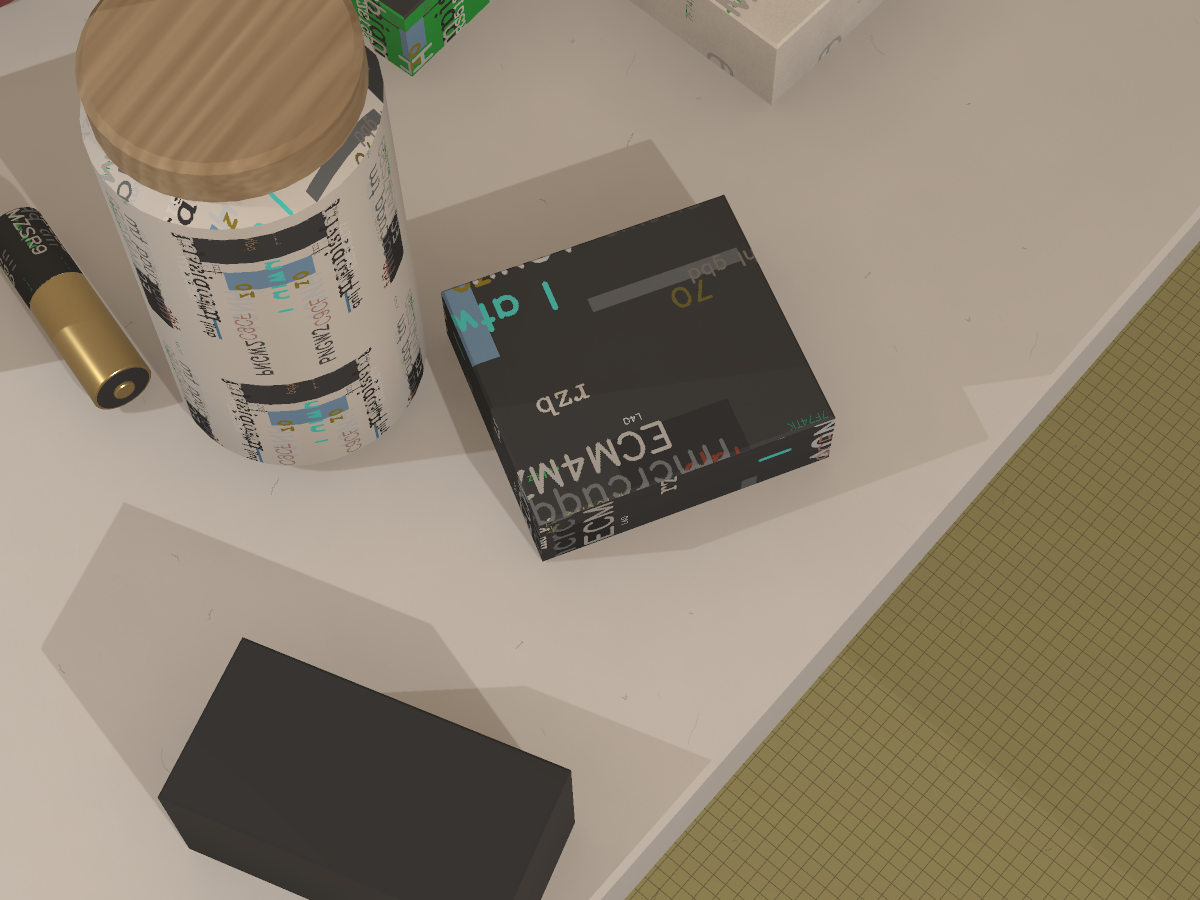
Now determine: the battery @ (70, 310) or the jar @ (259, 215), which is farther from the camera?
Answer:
the battery
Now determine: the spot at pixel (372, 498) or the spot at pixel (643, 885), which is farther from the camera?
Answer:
the spot at pixel (643, 885)
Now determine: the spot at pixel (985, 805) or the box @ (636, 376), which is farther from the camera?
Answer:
the spot at pixel (985, 805)
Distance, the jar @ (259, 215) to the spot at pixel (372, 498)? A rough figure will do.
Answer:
The distance is about 5 inches.
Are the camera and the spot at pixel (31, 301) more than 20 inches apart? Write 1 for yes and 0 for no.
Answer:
1
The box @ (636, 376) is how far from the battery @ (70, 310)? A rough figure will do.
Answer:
I get 6 inches.
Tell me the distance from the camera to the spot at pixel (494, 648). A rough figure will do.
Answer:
Approximately 24 inches.
